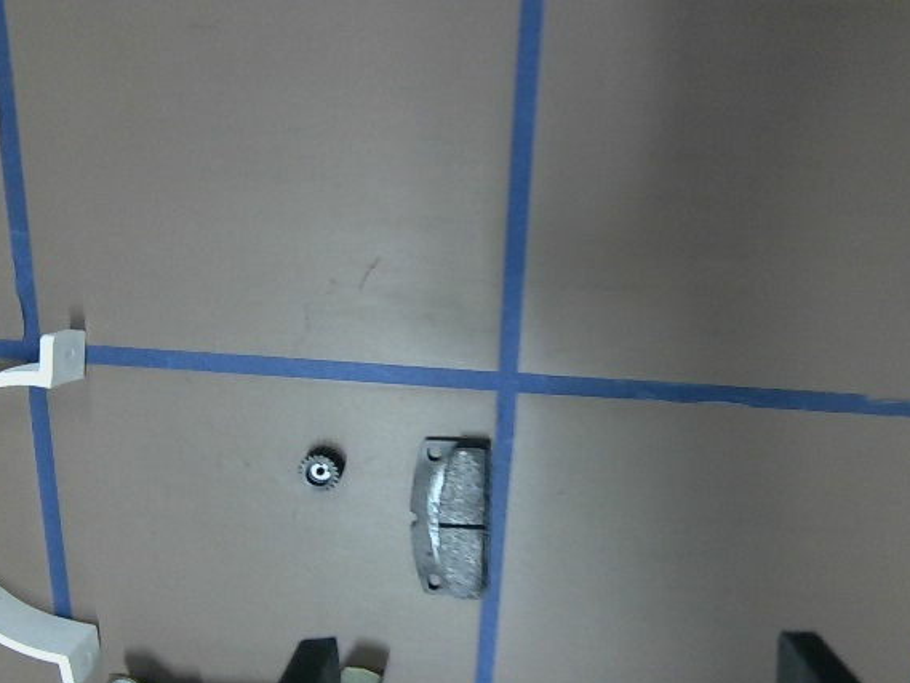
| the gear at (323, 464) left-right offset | left: 0.102 m |
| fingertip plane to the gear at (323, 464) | 0.217 m |
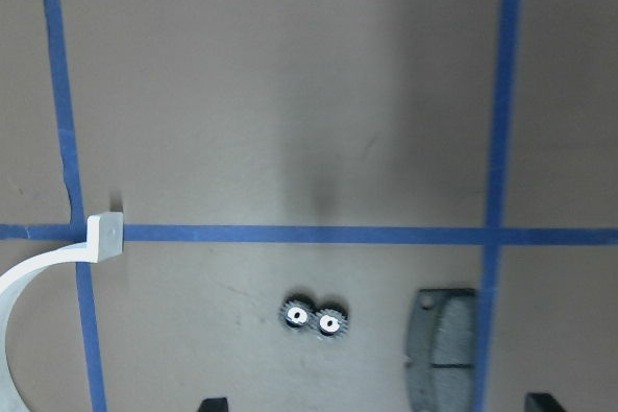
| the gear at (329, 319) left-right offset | left: 0.017 m |
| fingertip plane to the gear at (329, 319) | 0.127 m |
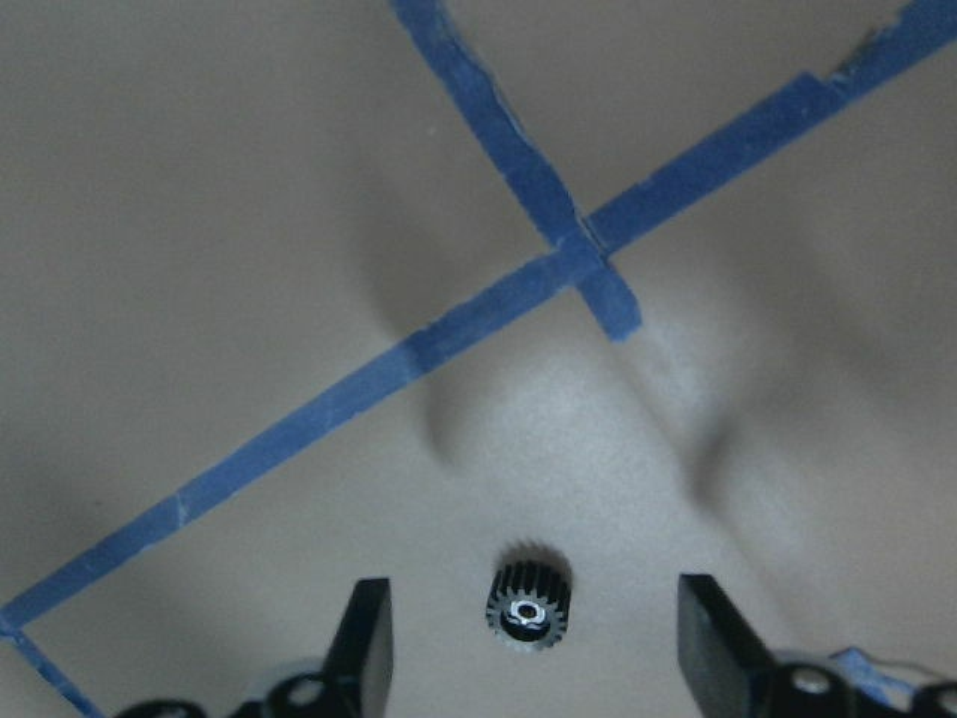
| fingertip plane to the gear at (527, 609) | 0.023 m |
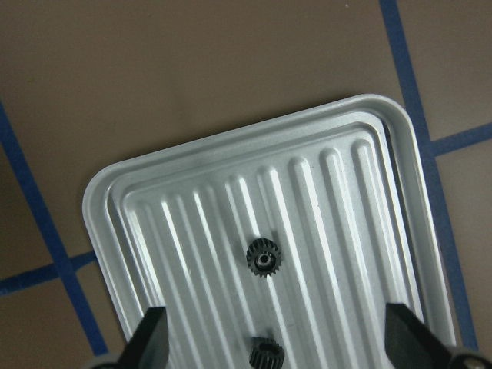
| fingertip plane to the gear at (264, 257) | 0.060 m |
